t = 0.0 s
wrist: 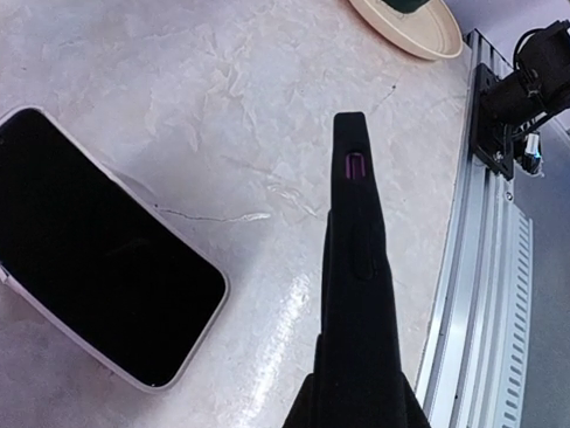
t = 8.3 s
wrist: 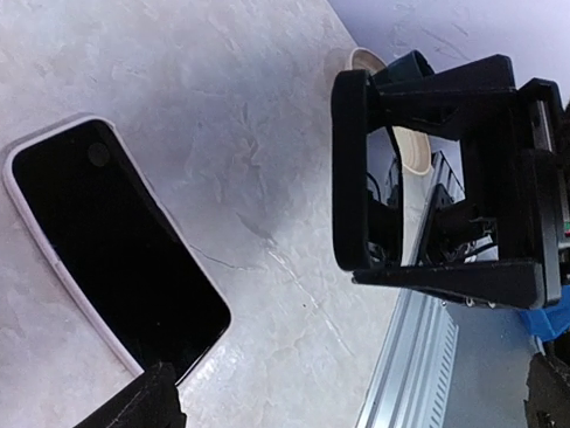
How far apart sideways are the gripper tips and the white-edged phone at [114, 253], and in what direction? Left: 122 mm.
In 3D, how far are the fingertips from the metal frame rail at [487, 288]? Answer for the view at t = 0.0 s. 282 mm.
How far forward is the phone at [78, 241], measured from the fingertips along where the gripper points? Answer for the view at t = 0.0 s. 72 mm.
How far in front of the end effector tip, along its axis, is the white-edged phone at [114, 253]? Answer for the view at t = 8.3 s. 91 mm.
